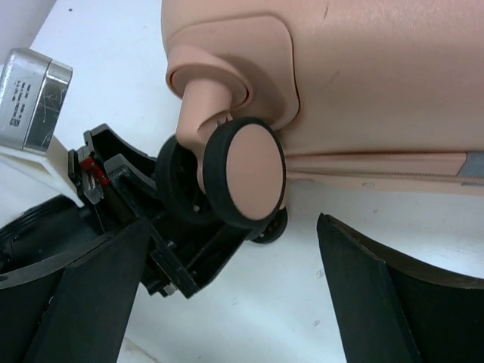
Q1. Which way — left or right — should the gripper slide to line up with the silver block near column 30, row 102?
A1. Left.

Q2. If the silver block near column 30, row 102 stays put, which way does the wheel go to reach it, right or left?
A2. Left.

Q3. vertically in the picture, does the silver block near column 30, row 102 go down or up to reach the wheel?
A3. Down.

